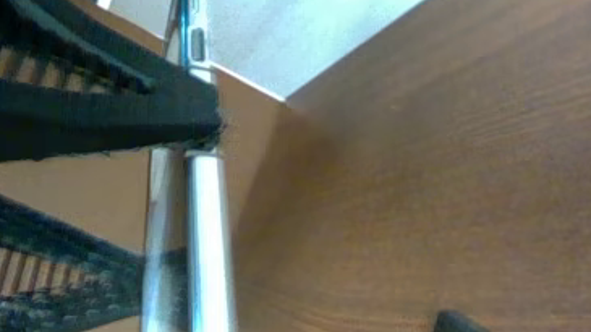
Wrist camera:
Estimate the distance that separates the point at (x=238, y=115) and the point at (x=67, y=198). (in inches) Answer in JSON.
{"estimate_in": 13.2}
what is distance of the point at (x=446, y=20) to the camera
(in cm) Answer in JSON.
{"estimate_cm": 59.5}
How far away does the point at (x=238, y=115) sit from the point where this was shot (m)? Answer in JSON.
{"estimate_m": 0.954}
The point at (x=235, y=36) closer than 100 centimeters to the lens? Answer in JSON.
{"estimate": true}
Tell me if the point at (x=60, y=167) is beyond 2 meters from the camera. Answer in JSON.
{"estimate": false}
